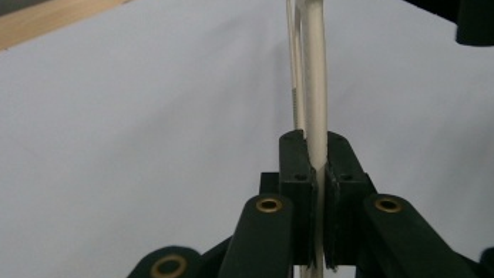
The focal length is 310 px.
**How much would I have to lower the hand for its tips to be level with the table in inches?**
4.3 in.

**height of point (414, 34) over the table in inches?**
0.0 in.

